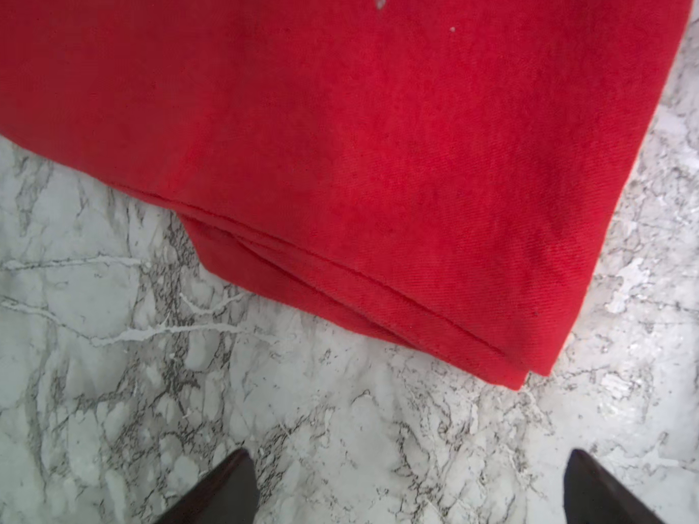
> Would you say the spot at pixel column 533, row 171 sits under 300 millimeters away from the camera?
yes
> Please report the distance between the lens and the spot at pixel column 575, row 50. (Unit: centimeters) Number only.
12.6
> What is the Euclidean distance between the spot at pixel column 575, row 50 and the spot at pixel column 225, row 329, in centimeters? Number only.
23.3
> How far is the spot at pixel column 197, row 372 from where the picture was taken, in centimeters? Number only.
24.5
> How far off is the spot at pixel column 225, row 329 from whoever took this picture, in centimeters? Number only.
23.4
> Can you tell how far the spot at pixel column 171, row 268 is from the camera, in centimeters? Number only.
24.7
